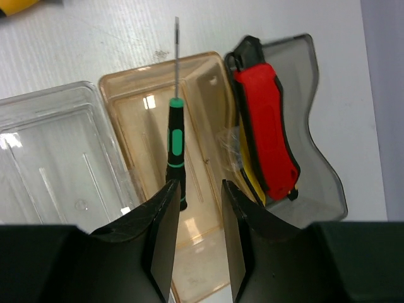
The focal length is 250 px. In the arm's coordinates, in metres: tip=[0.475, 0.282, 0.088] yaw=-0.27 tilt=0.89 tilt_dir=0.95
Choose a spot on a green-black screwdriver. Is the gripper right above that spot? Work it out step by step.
Green-black screwdriver: at (174, 142)
Where the gripper would land: (167, 170)
Gap right in the image ≈ -0.012 m, ignoring height (the point only appears right of the landing spot because of the viewpoint)
Gap up in the image ≈ 0.026 m
Image right, in the arm's axes = (cos(yaw), sin(yaw)) = (cos(-0.27), sin(-0.27)) = (0.964, -0.267)
Image up, in the arm's axes = (-sin(yaw), cos(yaw)) = (0.267, 0.964)
Move = gap right × image right + gap up × image up = -0.012 × (0.964, -0.267) + 0.026 × (0.267, 0.964) = (-0.005, 0.028) m
Target = tip + move = (0.475, 0.282) + (-0.005, 0.028) = (0.470, 0.310) m
Length of the move = √((-0.005)² + 0.028²) = 0.028 m
Lined up (within 0.02 m)? 0.028 ≥ 0.02, so no
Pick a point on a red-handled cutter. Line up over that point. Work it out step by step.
Red-handled cutter: at (268, 120)
Where the gripper would land: (167, 170)
Gap right in the image ≈ 0.064 m
Gap up in the image ≈ 0.042 m
Image right, in the arm's axes = (cos(yaw), sin(yaw)) = (cos(-0.27), sin(-0.27)) = (0.964, -0.267)
Image up, in the arm's axes = (-sin(yaw), cos(yaw)) = (0.267, 0.964)
Move = gap right × image right + gap up × image up = 0.064 × (0.964, -0.267) + 0.042 × (0.267, 0.964) = (0.073, 0.023) m
Target = tip + move = (0.475, 0.282) + (0.073, 0.023) = (0.548, 0.305) m
Length of the move = √(0.073² + 0.023²) = 0.077 m
Already lined up (within 0.02 m)? 0.077 ≥ 0.02, so no
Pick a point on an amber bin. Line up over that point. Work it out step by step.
Amber bin: at (208, 88)
Where the gripper would land: (167, 170)
Gap right in the image ≈ 0.021 m
Gap up in the image ≈ 0.065 m
Image right, in the arm's axes = (cos(yaw), sin(yaw)) = (cos(-0.27), sin(-0.27)) = (0.964, -0.267)
Image up, in the arm's axes = (-sin(yaw), cos(yaw)) = (0.267, 0.964)
Move = gap right × image right + gap up × image up = 0.021 × (0.964, -0.267) + 0.065 × (0.267, 0.964) = (0.038, 0.057) m
Target = tip + move = (0.475, 0.282) + (0.038, 0.057) = (0.513, 0.339) m
Length of the move = √(0.038² + 0.057²) = 0.069 m
Already lined up (within 0.02 m)? 0.069 ≥ 0.02, so no
